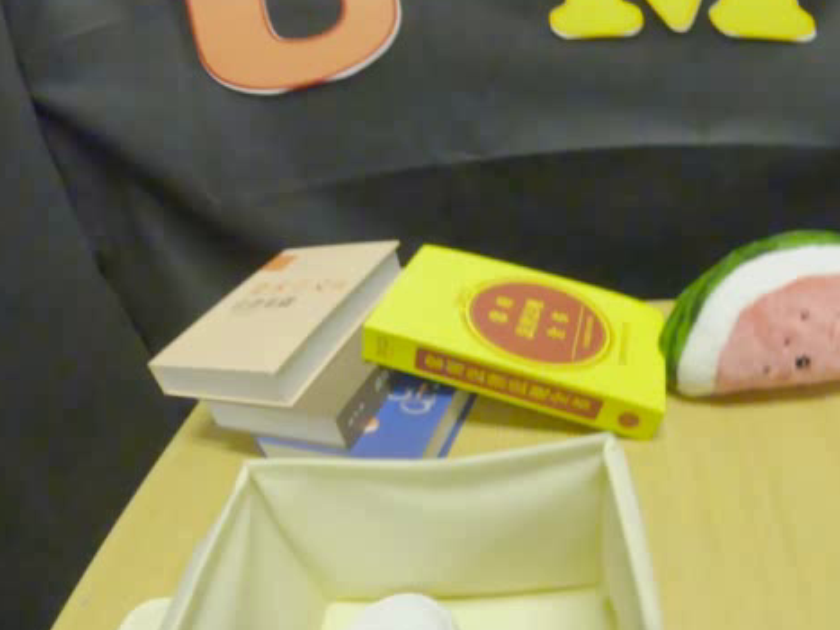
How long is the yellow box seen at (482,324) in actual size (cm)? Approximately 26.4 cm.
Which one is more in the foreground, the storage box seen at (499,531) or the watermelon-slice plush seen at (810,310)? The storage box is nearer the lens.
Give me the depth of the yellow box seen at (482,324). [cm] 50.1 cm from the camera.
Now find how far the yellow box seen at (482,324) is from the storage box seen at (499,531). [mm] 247 mm
